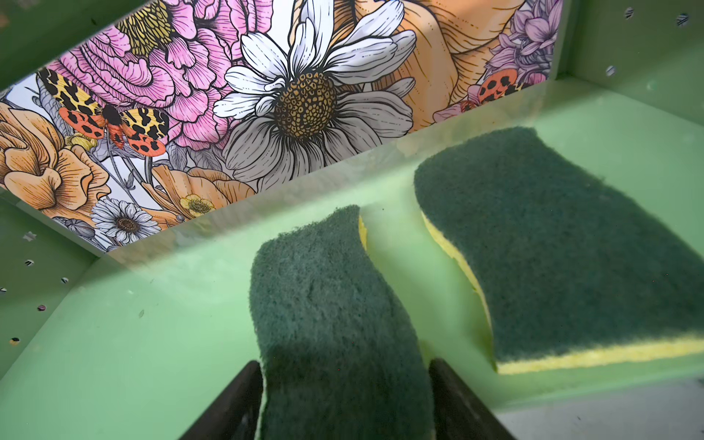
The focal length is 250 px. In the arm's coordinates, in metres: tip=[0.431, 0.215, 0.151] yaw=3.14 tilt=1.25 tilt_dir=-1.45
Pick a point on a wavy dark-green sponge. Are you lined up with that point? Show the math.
Wavy dark-green sponge: at (332, 323)
Spot straight below the gripper: (342, 373)
Gap right in the picture ~ -0.002 m
Gap up in the picture ~ 0.017 m
Picture right, in the arm's axes = (cos(yaw), sin(yaw)) = (cos(3.14), sin(3.14)) = (-1.000, 0.002)
Picture up, in the arm's axes = (-sin(yaw), cos(yaw)) = (-0.002, -1.000)
Move = gap right * picture right + gap up * picture up = -0.002 * (-1.000, 0.002) + 0.017 * (-0.002, -1.000) = (0.002, -0.017) m
Goal = tip + move = (0.431, 0.215) + (0.002, -0.017) = (0.433, 0.198) m
Distance to move = sqrt(0.002**2 + (-0.017)**2) = 0.017 m
Lined up (within 0.02 m)? 0.017 < 0.02, so yes
